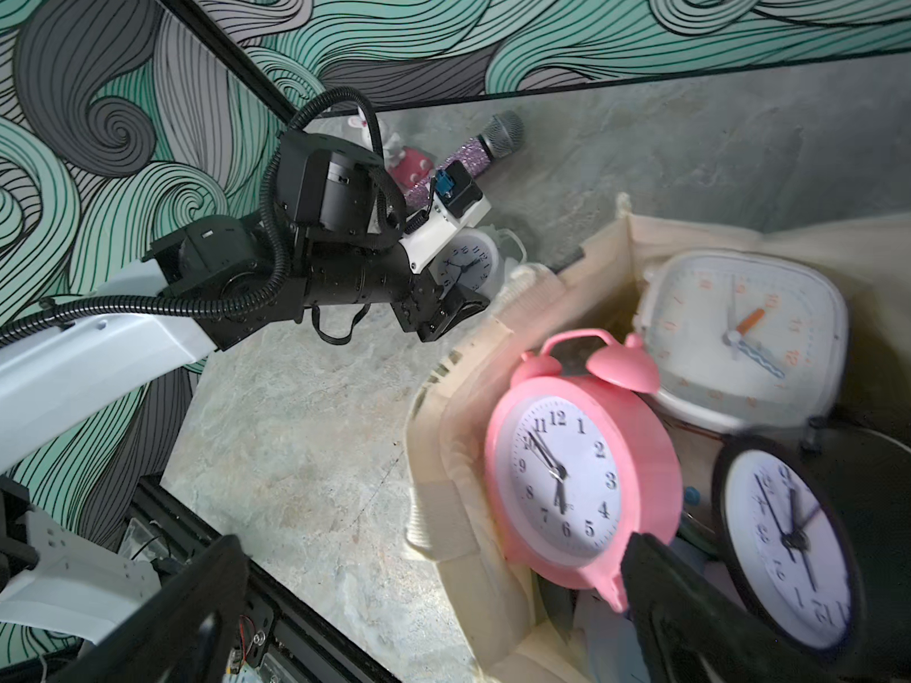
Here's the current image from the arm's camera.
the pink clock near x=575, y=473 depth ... 0.210 m
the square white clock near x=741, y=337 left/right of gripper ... Right
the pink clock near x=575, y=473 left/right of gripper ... Right
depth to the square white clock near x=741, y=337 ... 0.201 m
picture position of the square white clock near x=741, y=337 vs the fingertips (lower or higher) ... Higher
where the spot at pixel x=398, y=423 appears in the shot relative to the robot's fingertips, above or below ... Above
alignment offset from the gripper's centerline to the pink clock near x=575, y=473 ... Right: 0.080 m and down: 0.068 m
